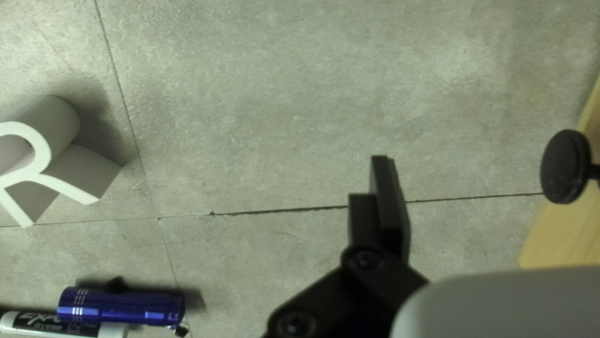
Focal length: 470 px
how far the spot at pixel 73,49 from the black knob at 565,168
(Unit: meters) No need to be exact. Looks like 0.27 meters.
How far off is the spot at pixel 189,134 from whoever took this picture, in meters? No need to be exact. It's roughly 0.31 meters from the lens.
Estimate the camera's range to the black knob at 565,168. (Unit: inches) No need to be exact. It's about 7 inches away.
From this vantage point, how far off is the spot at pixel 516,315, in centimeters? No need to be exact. I'd say 7 centimeters.
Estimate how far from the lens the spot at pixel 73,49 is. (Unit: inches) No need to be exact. 11 inches or so.
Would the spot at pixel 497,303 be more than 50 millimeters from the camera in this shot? Yes
